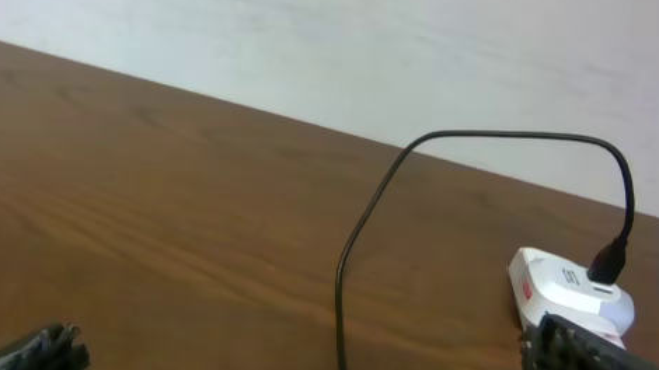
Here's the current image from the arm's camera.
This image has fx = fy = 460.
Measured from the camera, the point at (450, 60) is 0.562 m away.
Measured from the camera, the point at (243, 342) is 0.290 m away.
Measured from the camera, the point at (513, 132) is 0.588 m away.
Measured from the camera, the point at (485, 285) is 0.389 m away.
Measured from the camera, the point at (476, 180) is 0.563 m away.
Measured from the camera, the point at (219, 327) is 0.296 m away.
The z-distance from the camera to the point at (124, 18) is 0.603 m.
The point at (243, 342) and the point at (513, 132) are 0.445 m apart.
